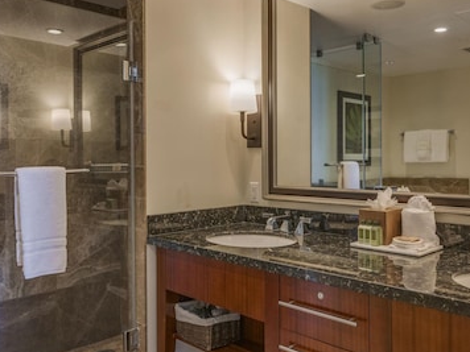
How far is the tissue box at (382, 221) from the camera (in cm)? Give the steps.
Edge pixels: (358, 222), (401, 222)
Real span ≈ 18.1 cm
Apparent span = 401 − 358 = 43 px
Focal length ≈ 460 px
Distance from the camera = focal length × real span ÷ apparent span = 460 × 18.1 ÷ 43 = 193.6 cm
